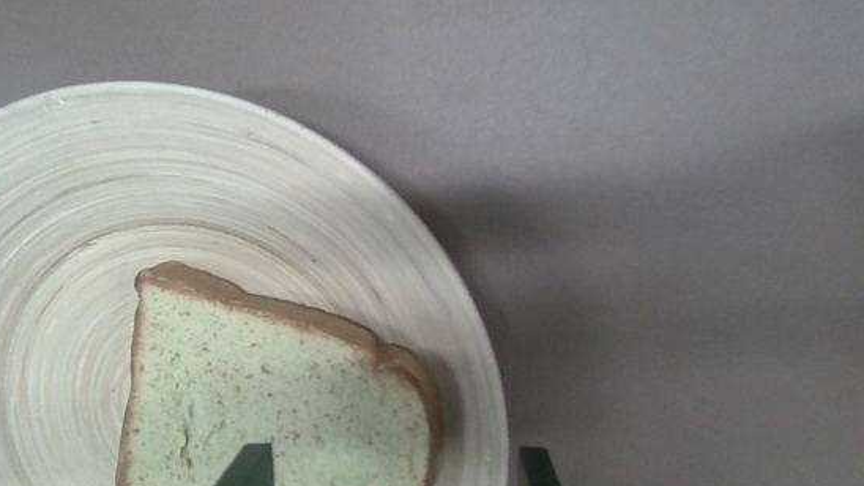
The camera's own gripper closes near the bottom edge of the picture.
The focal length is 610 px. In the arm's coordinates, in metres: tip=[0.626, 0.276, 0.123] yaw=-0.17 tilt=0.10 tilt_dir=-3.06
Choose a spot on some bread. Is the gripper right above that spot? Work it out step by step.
Bread: pixel (264, 411)
Spot straight below the gripper: (434, 363)
Gap right in the image ~ -0.074 m
Gap up in the image ~ -0.021 m
Image right, in the arm's axes = (cos(yaw), sin(yaw)) = (cos(-0.17), sin(-0.17)) = (0.986, -0.169)
Image up, in the arm's axes = (-sin(yaw), cos(yaw)) = (0.169, 0.986)
Move = gap right * image right + gap up * image up = -0.074 * (0.986, -0.169) + (-0.021) * (0.169, 0.986) = (-0.077, -0.008) m
Target = tip + move = (0.626, 0.276) + (-0.077, -0.008) = (0.549, 0.268) m
Length of the move = sqrt((-0.077)**2 + (-0.008)**2) = 0.077 m
Lined up (within 0.02 m)? 0.077 >= 0.02, so no
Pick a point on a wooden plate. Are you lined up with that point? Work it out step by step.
Wooden plate: pixel (27, 267)
Spot straight below the gripper: (434, 363)
Gap right in the image ~ -0.179 m
Gap up in the image ~ 0.040 m
Image right, in the arm's axes = (cos(yaw), sin(yaw)) = (cos(-0.17), sin(-0.17)) = (0.986, -0.169)
Image up, in the arm's axes = (-sin(yaw), cos(yaw)) = (0.169, 0.986)
Move = gap right * image right + gap up * image up = -0.179 * (0.986, -0.169) + 0.040 * (0.169, 0.986) = (-0.170, 0.070) m
Target = tip + move = (0.626, 0.276) + (-0.170, 0.070) = (0.456, 0.346) m
Length of the move = sqrt((-0.170)**2 + 0.070**2) = 0.184 m
Lined up (within 0.02 m)? 0.184 >= 0.02, so no
